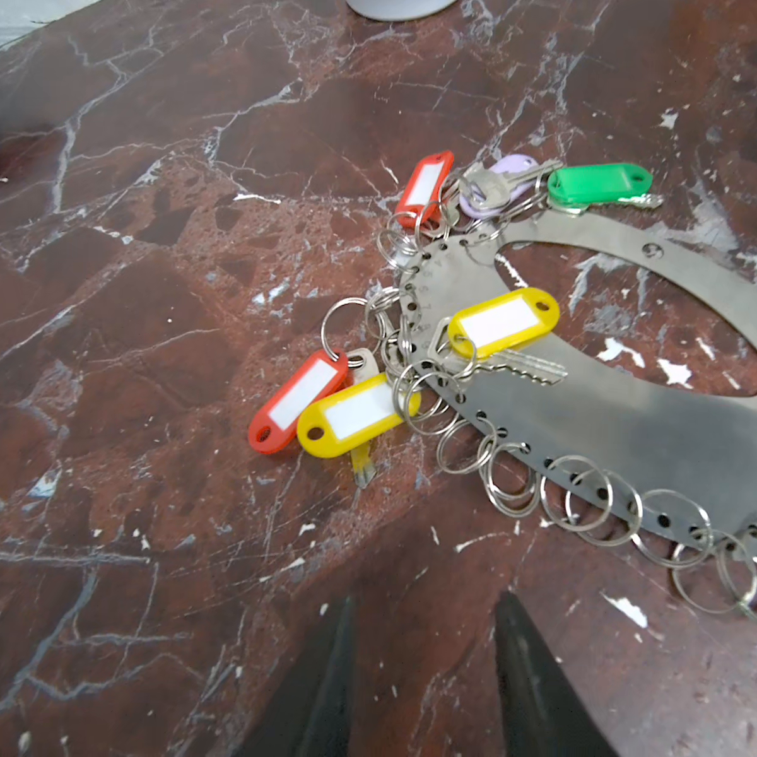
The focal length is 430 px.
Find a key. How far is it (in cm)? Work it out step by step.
Pixel: (503, 320)
Edge pixels: (449, 344), (557, 303)
Size in pixels = √((557 − 449)² + (344 − 303)²) = 116 px
Actual size ≈ 5.0 cm
Distance = focal length × actual size / size in pixels = 430 × 5.0 / 116 = 18.5 cm
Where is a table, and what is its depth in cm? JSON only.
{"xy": [83, 393], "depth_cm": 18.5}
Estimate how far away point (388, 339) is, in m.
0.181
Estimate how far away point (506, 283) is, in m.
0.189
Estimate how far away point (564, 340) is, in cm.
17.4
